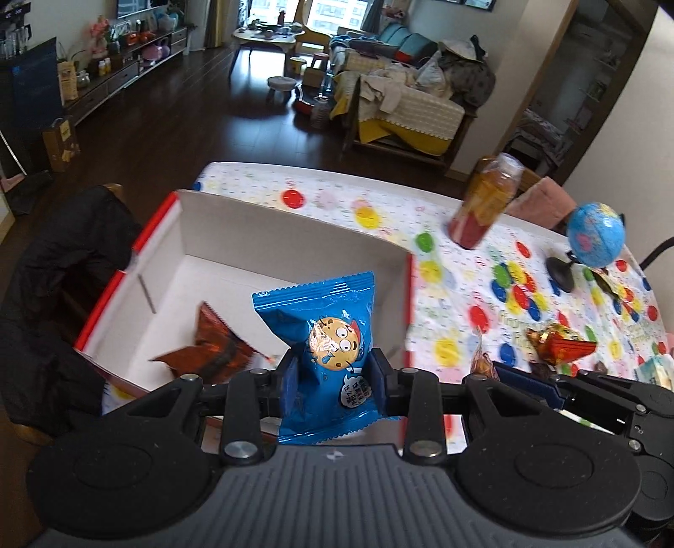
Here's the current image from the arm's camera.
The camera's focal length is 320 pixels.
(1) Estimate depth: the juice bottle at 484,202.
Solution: approx. 0.471 m
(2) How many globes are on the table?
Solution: One
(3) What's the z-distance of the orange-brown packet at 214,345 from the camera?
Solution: approx. 0.275 m
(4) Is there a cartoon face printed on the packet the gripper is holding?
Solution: Yes, there is
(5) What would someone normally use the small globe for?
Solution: It is used for learning where countries and oceans are on Earth.
